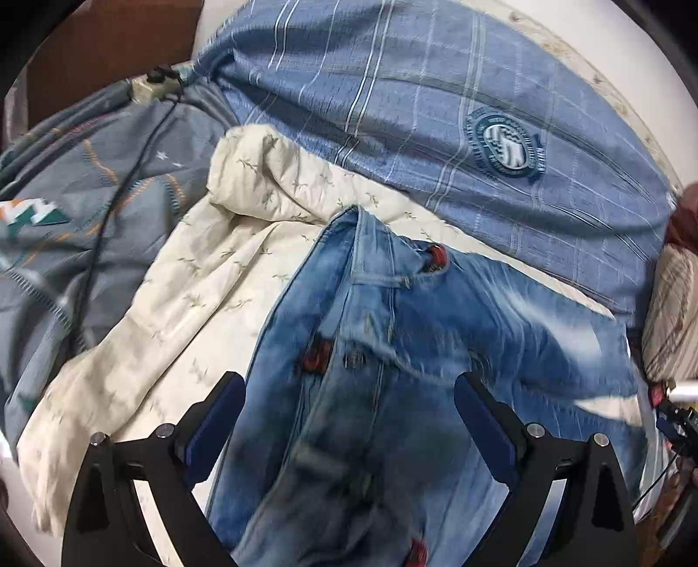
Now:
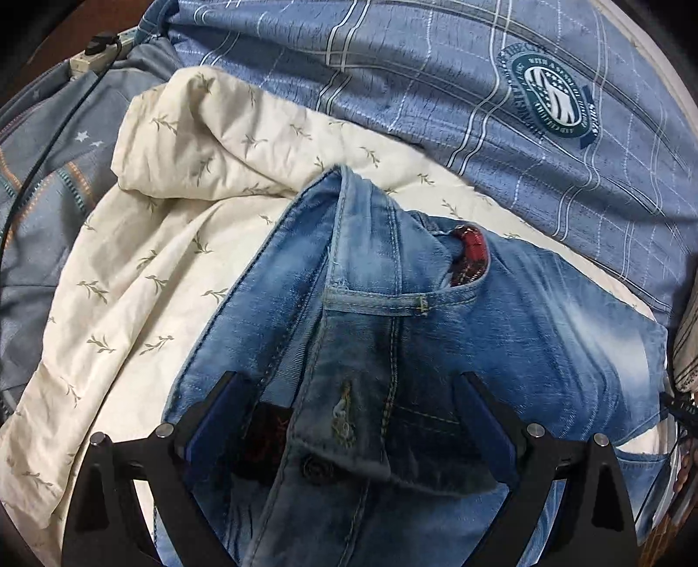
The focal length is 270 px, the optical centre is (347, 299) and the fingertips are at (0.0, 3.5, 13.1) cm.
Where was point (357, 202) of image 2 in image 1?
[368, 228]
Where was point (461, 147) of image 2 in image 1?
[434, 192]
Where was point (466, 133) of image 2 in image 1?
[438, 182]
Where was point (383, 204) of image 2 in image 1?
[382, 230]
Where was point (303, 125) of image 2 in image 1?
[328, 175]
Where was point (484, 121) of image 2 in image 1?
[452, 172]
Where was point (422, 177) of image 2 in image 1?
[408, 214]
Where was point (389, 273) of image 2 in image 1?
[387, 266]
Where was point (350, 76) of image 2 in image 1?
[359, 140]
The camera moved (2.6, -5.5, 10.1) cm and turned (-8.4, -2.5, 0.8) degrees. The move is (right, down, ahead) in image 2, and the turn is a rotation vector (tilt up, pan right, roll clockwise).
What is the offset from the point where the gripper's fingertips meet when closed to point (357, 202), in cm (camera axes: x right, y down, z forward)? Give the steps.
In image 1: (368, 228)
Lens distortion: small
Corrected for the turn = (368, 228) rotated by (8.4, 2.5, -0.8) degrees = (380, 183)
Parallax in x = 380 - 357 = 23 px
Pixels from centre = 380 - 347 = 33 px
Depth = (focal length × move right - pixels from centre × move ahead) / parallax = (270 × 2.6 - 33 × 10.1) / 23 = (702 - 333.3) / 23 = 368.7 / 23 = 16.0 cm
Right of the camera ≈ 0.7 cm
Down from the camera ≈ -6.0 cm
From the fingertips = (right, down, depth) - fingertips = (0.7, -6.0, 16.0) - (0.0, 3.5, 13.1) = (0.7, -9.5, 2.9) cm
Would closing now pinch that exact spot? no
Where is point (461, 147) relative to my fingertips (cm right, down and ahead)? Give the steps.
In image 1: (434, 192)
Lens distortion: too large to triangulate
Estimated depth ≈ 22.2 cm
Right of the camera ≈ 11.5 cm
Down from the camera ≈ -15.3 cm
From the fingertips = (right, down, depth) - fingertips = (11.5, -15.3, 22.2) - (0.0, 3.5, 13.1) = (11.5, -18.8, 9.1) cm
Would closing now pinch that exact spot? no
